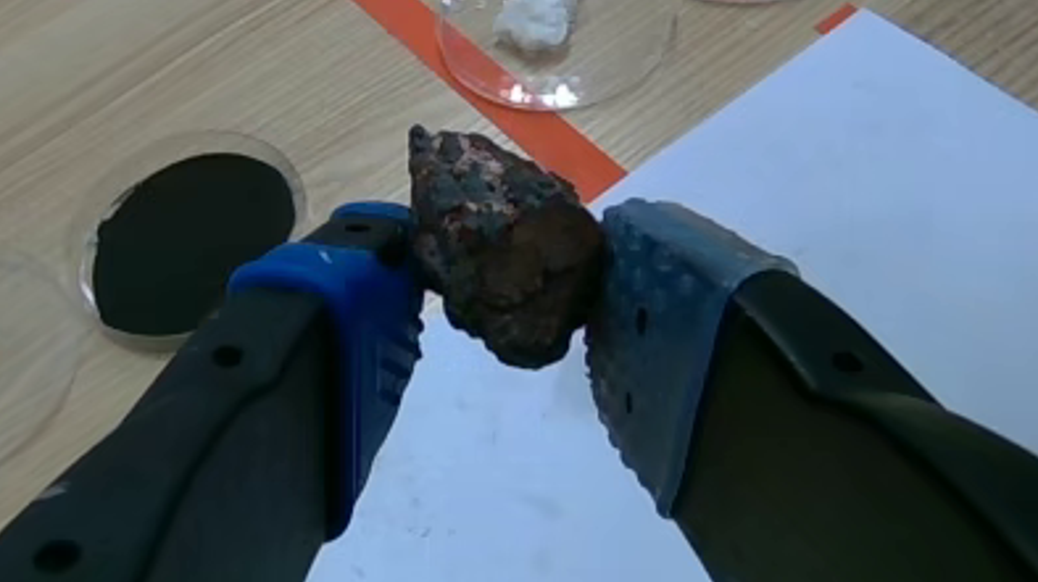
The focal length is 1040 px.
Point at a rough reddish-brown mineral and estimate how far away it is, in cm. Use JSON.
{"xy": [504, 233], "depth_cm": 13.7}
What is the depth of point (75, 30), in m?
0.445
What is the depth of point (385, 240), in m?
0.137
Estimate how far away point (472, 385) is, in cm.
31.9
